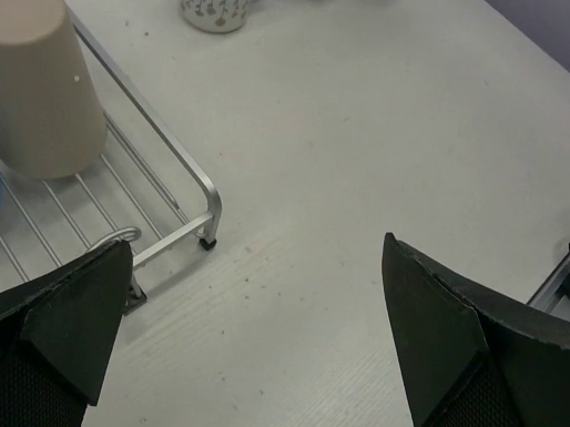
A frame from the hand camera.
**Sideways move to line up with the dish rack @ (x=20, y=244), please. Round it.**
Left by 8 in

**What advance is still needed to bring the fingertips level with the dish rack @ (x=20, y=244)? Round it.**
5 in

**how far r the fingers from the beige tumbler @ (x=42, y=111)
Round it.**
8 in

